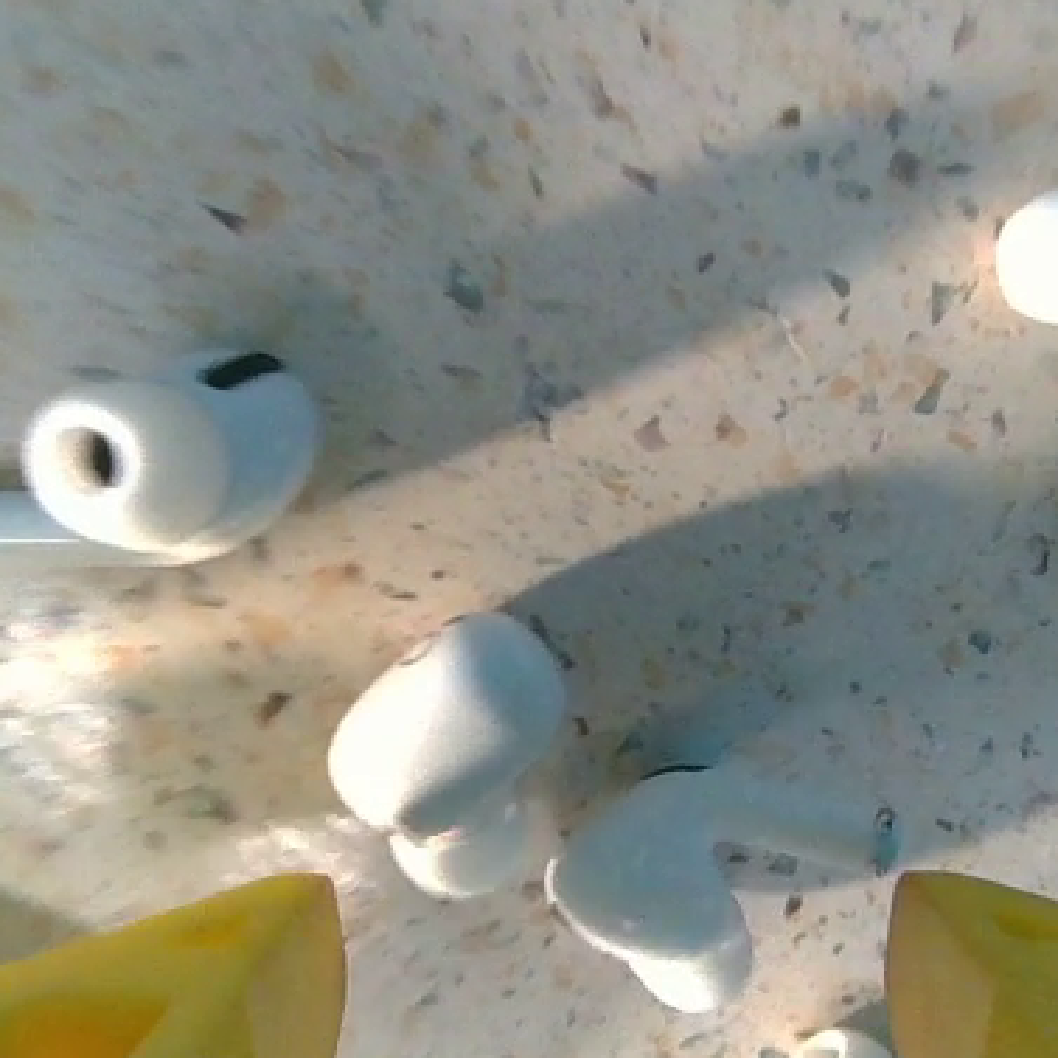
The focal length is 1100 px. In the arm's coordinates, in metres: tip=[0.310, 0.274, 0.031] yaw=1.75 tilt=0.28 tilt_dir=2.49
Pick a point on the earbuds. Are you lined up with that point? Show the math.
Earbuds: at (158, 461)
Going straight down, the gripper lands at: (591, 860)
Offset right in the image ≈ -0.032 m
Offset up in the image ≈ 0.043 m
Image right, in the arm's axes = (cos(yaw), sin(yaw)) = (cos(1.75), sin(1.75)) = (-0.178, 0.984)
Image up, in the arm's axes = (-sin(yaw), cos(yaw)) = (-0.984, -0.178)
Move = offset right × image right + offset up × image up = -0.032 × (-0.178, 0.984) + 0.043 × (-0.984, -0.178) = (-0.037, -0.039) m
Goal = tip + move = (0.310, 0.274) + (-0.037, -0.039) = (0.273, 0.235) m
Length of the move = √((-0.037)² + (-0.039)²) = 0.054 m
Lined up (within 0.02 m)? 0.054 ≥ 0.02, so no
